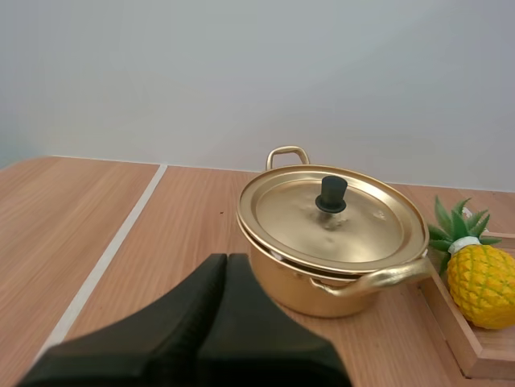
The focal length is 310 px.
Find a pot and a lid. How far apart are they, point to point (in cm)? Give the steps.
Pot: pixel (335, 237), depth ~ 25.0 cm
Lid: pixel (348, 223), depth ~ 26.7 cm
Difference in the image plane ~ 1.8 cm
Depth difference = 26.7 - 25.0 = 1.7 cm
Distance = sqrt(difference in the image plane**2 + depth difference**2) = sqrt(1.8**2 + 1.7**2) = 2.5 cm
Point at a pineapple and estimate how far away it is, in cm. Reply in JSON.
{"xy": [479, 269], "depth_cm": 24.9}
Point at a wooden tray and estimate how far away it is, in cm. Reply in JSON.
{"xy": [484, 352], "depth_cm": 22.7}
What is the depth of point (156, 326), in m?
0.065
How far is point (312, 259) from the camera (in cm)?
22.2
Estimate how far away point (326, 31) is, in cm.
38.6
